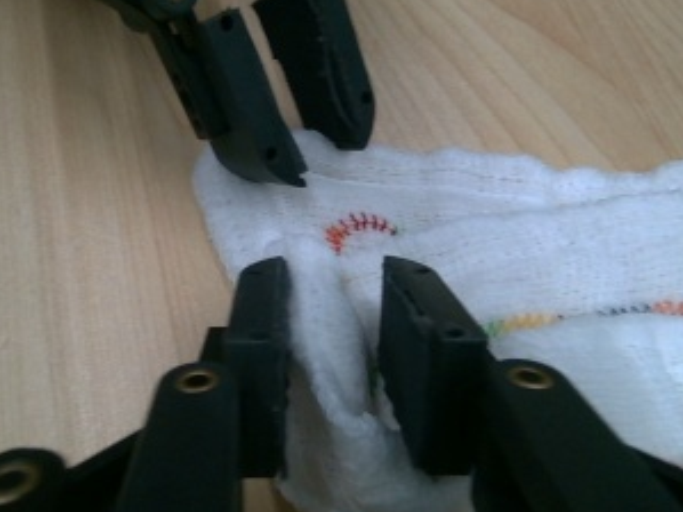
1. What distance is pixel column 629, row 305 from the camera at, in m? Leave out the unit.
0.101
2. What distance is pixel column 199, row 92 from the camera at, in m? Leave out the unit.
0.104
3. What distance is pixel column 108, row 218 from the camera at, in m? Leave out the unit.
0.119
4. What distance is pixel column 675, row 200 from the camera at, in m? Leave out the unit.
0.113
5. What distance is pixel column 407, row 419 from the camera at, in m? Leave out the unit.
0.078
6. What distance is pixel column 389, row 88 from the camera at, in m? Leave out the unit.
0.152
